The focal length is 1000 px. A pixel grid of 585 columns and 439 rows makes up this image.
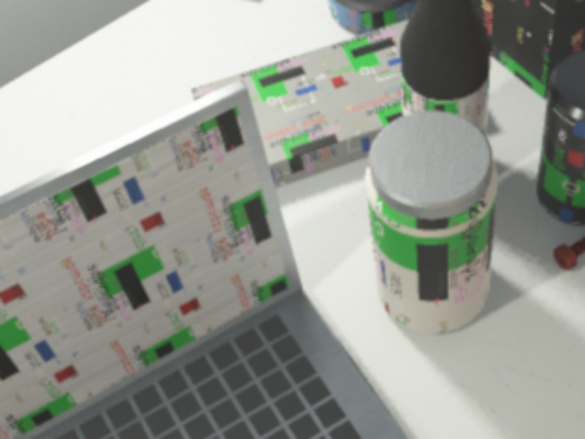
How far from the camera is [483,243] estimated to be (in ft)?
2.017

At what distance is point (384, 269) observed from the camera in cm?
64.7

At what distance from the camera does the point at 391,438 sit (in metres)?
0.633

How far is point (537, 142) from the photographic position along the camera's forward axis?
0.771 meters

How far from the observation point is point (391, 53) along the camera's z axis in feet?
2.639

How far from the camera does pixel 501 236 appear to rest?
0.725 metres

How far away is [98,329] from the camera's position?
2.070 ft

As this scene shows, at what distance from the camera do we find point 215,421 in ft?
2.151

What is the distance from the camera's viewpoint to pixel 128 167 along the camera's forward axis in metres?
0.559
